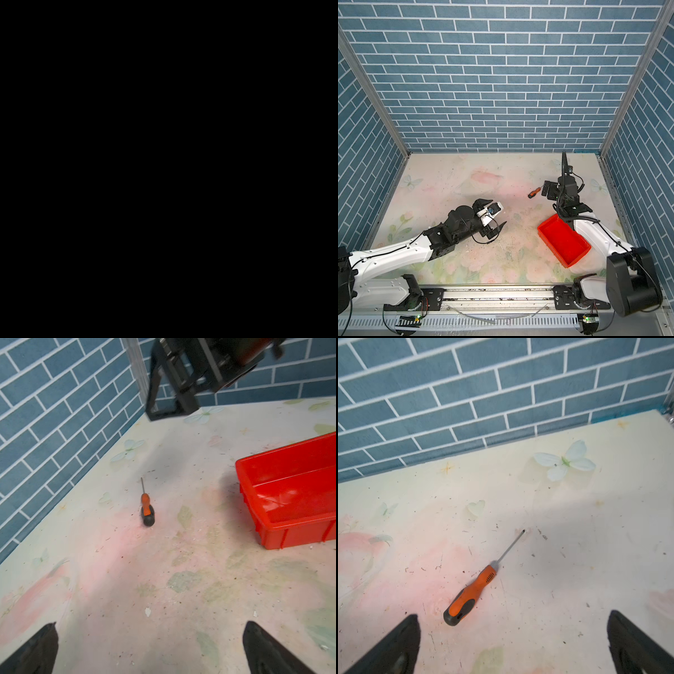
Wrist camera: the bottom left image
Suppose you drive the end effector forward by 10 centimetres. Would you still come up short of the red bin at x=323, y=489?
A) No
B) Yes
B)
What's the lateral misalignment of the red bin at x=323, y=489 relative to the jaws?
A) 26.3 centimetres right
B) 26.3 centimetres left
A)
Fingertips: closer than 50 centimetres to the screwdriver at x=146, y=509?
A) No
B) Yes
B)
